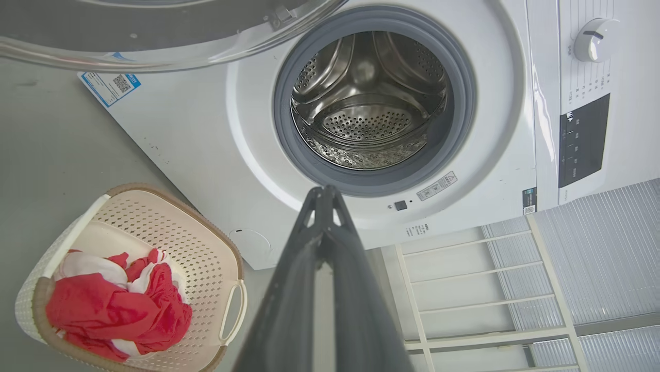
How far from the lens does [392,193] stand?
1.776ft

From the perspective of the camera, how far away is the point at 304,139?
1.722 feet

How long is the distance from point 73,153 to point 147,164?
134 mm

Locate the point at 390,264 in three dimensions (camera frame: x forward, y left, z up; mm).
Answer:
(2001, -499, -671)

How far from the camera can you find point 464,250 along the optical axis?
178.0cm

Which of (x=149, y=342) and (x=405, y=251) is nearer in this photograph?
(x=149, y=342)

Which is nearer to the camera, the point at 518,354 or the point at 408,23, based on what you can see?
the point at 408,23

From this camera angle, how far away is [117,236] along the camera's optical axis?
467 millimetres

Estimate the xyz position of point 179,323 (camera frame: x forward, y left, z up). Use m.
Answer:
(0.461, 0.273, -0.267)

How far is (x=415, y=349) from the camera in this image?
1756 millimetres

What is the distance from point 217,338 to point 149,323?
0.390 feet

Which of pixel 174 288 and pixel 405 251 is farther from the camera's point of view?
pixel 405 251

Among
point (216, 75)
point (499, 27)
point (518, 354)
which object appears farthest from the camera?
point (518, 354)

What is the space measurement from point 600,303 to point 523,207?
5.623 feet

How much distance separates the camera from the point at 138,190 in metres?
0.39

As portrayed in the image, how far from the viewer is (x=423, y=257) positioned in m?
1.91

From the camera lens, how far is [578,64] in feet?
1.17

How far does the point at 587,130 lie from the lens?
409mm

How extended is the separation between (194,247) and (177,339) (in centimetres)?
16.9

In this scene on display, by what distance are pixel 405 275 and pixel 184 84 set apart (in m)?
1.93

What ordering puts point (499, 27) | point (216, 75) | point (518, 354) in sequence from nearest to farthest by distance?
point (499, 27) < point (216, 75) < point (518, 354)

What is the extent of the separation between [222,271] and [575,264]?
2082mm

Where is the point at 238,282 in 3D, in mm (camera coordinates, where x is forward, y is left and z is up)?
(517, 180, -210)
